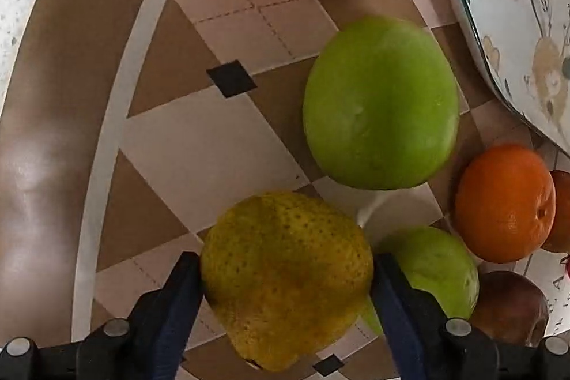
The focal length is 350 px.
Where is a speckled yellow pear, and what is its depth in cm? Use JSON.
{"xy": [284, 278], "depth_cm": 8.9}
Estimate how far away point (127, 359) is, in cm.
6.6
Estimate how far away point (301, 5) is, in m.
0.134
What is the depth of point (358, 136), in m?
0.100
